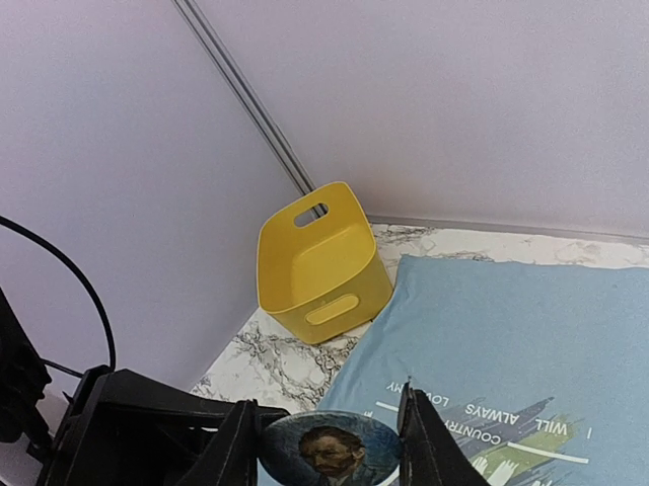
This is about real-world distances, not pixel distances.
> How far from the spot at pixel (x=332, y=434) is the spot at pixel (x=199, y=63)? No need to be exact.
78 centimetres
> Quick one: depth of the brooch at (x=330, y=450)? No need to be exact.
8 centimetres
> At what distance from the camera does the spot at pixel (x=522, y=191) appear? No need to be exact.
49 centimetres
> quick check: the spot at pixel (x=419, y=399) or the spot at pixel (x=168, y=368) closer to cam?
the spot at pixel (x=419, y=399)
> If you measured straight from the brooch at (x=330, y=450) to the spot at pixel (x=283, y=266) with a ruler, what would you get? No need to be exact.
65 centimetres
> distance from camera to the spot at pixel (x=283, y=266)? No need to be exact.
73 centimetres
